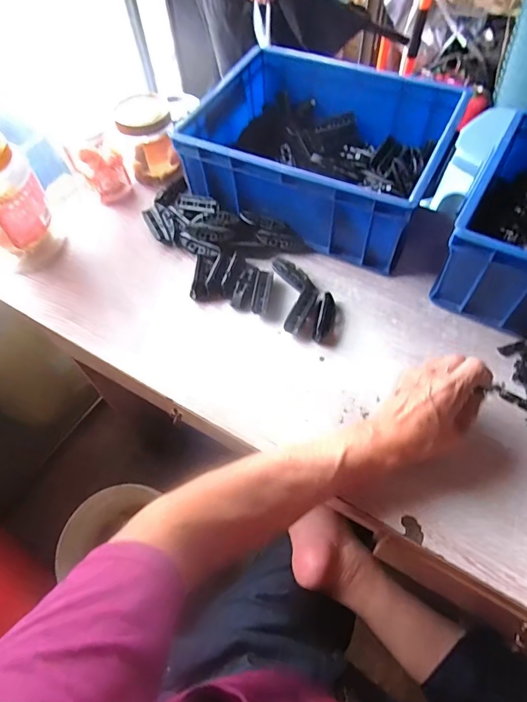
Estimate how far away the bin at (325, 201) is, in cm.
62.4
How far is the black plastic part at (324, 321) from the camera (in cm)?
54.5
